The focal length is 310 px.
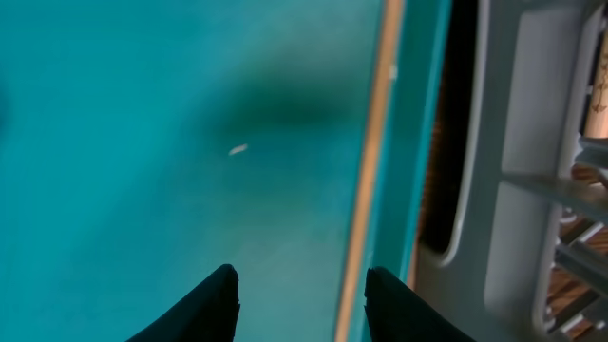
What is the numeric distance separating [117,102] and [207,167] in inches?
2.15

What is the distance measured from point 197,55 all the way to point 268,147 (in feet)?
0.183

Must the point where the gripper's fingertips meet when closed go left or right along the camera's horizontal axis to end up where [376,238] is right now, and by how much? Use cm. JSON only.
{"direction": "right", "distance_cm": 4.1}

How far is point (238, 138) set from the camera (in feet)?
0.515

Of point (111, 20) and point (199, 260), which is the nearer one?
point (111, 20)

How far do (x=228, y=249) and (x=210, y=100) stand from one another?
8.1cm

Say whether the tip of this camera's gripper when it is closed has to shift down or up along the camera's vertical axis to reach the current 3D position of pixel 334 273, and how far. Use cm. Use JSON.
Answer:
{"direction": "down", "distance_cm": 2.4}

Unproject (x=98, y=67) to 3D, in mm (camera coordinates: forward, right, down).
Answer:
(149, -99, -49)

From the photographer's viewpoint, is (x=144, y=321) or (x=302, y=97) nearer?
(x=302, y=97)

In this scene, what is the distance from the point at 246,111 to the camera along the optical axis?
0.505ft

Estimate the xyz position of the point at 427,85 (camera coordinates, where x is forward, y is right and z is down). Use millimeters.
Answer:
(139, 57, -38)

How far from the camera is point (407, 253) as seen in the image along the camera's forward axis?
6.16 inches

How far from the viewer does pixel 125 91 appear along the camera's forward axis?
151 mm

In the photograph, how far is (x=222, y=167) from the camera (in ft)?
0.526

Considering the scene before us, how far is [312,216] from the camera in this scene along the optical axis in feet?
0.546

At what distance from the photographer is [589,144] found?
0.464 ft

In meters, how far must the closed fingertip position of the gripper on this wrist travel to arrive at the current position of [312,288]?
0.088

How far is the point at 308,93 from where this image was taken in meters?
0.152

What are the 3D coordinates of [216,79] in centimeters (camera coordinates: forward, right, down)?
(15.0, -4.2, -4.4)

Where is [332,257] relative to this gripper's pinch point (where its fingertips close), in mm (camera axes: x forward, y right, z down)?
(77, 18, 14)

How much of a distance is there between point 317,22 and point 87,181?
0.471 ft

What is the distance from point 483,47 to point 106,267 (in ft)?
0.695

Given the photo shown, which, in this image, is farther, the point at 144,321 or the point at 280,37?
the point at 144,321

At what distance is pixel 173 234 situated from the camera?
169 millimetres

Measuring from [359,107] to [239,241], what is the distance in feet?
0.314
